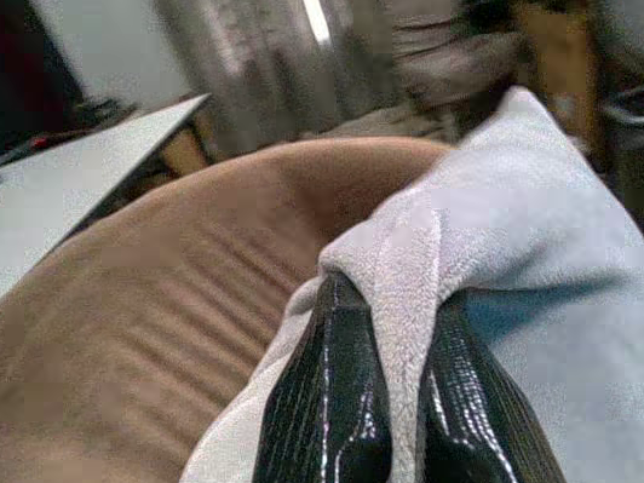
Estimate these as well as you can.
* **depth to the spot at <36, 369>:** 45.4 cm
* **the spot at <315, 171> / the spot at <587, 424> distance:** 57.8 cm
* **the spot at <256, 476> camera depth:** 6.1 cm
